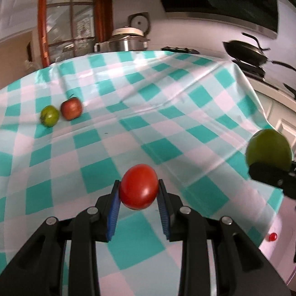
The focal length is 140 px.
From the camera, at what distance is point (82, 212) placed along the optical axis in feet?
0.23

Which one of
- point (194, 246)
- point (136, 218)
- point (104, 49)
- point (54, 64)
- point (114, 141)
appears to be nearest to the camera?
point (194, 246)

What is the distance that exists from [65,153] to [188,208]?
25.0 centimetres

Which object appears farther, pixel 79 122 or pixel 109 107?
pixel 109 107

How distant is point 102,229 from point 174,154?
192 mm

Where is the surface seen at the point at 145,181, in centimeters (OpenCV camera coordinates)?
(-0.2, 2.5, 10.2)

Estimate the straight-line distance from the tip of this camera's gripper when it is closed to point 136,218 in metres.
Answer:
0.05

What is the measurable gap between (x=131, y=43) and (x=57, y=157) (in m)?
1.06

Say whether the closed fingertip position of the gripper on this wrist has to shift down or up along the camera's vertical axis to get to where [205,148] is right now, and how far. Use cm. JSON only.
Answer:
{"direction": "up", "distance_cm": 3.7}

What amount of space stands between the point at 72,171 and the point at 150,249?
169 millimetres

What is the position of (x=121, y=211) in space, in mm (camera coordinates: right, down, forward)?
(-32, 78, 159)

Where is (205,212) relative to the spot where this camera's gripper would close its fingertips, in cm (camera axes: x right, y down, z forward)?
(8.3, 4.5, 2.8)

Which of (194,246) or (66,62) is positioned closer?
(194,246)

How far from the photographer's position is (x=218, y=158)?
234 millimetres

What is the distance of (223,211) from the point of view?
0.16 metres

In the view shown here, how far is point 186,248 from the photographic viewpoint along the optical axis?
0.05m

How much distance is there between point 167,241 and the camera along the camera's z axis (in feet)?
0.43

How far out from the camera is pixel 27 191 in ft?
0.54

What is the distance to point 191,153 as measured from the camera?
0.802 ft

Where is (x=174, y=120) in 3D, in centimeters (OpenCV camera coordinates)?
(6.4, -6.6, 33.4)

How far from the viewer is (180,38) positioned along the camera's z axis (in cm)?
88.8

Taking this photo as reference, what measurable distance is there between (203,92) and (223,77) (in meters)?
0.09

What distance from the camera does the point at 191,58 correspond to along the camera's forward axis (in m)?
0.44

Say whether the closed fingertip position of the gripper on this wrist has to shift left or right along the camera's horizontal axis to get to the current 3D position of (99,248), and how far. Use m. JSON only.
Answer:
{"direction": "left", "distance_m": 0.044}

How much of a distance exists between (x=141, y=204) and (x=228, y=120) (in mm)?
359

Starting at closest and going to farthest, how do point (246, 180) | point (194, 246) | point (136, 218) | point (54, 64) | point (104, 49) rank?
1. point (194, 246)
2. point (136, 218)
3. point (246, 180)
4. point (54, 64)
5. point (104, 49)

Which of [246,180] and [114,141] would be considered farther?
[114,141]
